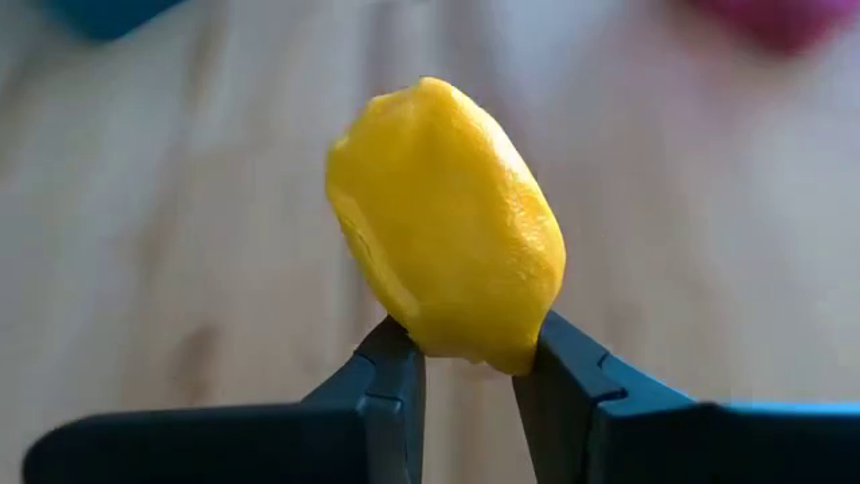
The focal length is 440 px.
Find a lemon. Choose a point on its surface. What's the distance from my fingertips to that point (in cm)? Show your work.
Where the fingertips would meet: at (480, 318), depth ~ 10.9 cm
Lemon: at (449, 226), depth ~ 7.8 cm
Ahead = object depth - fingertip depth = 7.8 - 10.9 = -3.1 cm
Right of the fingertips ~ -0.9 cm
Down from the fingertips ~ -2.1 cm
Distance = sqrt(ahead**2 + right**2 + down**2) = sqrt((-3.1)**2 + (-0.9)**2 + (-2.1)**2) = 3.9 cm
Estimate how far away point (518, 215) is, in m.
0.08
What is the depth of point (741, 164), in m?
0.23
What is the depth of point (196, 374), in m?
0.19
